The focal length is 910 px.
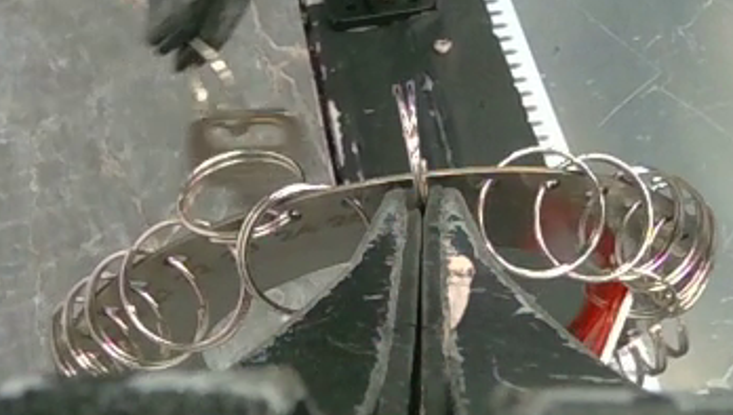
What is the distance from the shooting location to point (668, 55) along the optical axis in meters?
0.543

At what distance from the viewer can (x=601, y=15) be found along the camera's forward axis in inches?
22.11

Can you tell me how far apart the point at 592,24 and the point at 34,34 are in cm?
34.7

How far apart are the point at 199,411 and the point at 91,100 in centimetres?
53.2

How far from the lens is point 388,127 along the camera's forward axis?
1.716 feet

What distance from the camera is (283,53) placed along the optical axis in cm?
55.4

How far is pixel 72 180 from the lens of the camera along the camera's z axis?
0.513m

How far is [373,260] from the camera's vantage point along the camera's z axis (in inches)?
4.51

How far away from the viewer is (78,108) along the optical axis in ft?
1.764

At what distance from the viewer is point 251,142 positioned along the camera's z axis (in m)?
0.520

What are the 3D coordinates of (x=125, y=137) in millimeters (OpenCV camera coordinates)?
(-135, -40, 525)

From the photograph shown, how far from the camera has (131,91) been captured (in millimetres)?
543

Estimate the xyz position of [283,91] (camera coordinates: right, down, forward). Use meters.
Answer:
(-0.048, -0.069, 0.540)

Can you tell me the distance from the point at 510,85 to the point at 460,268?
0.436 meters

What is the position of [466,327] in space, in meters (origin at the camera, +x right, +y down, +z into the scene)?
(0.010, 0.012, 0.092)
